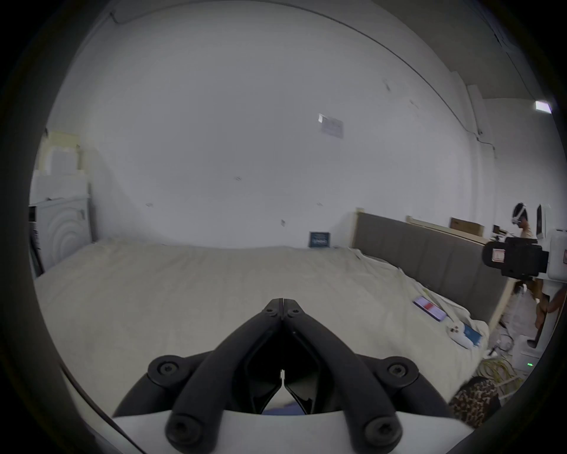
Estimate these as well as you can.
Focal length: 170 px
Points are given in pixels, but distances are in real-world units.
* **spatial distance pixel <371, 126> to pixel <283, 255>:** 1384 millimeters
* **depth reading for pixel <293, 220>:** 1225 millimeters
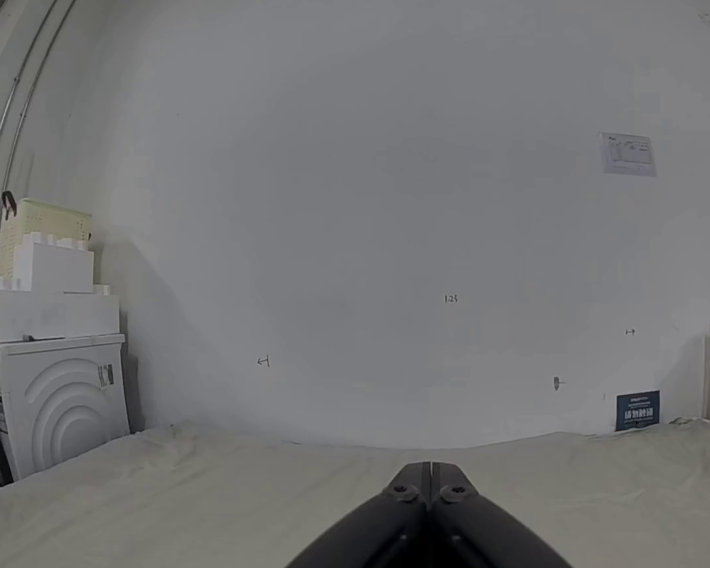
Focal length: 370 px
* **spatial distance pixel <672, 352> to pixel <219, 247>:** 1679 millimeters
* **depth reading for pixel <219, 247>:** 1354 millimeters
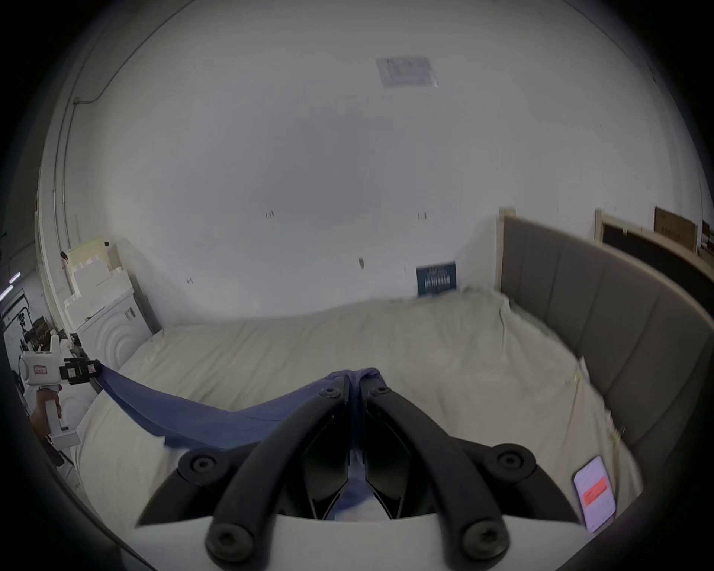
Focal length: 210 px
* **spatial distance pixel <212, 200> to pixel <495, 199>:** 1264 millimeters
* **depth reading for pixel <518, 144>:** 598 millimeters
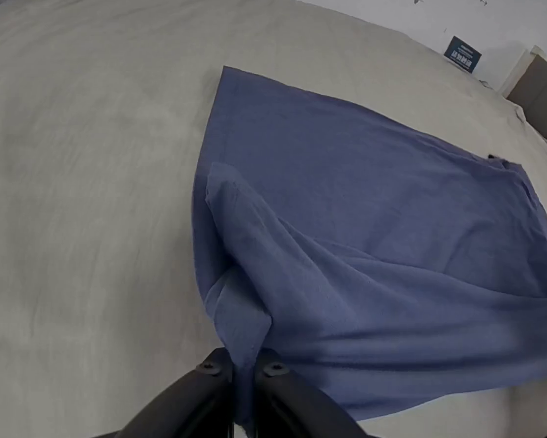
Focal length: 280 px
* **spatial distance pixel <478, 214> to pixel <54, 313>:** 427 millimeters
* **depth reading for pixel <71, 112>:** 221 millimeters
